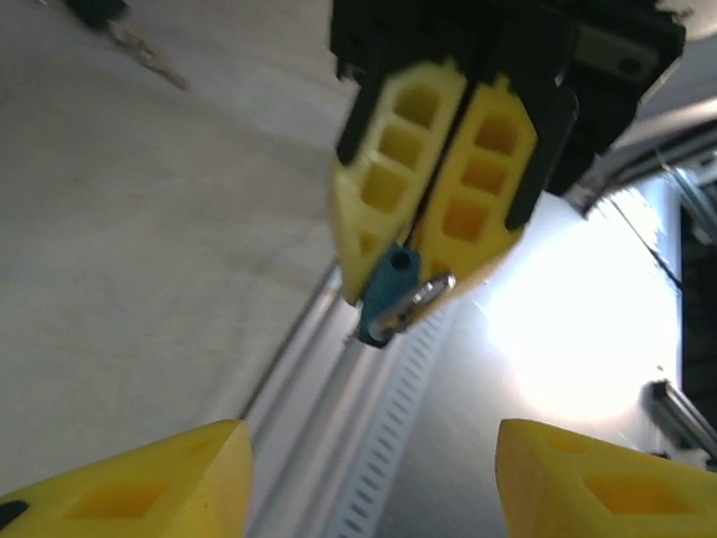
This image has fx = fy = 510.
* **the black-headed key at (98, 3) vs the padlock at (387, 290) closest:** padlock
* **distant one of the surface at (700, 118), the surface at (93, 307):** surface at (700, 118)
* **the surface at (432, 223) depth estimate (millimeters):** 128
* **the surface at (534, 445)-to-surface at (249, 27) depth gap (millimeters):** 371
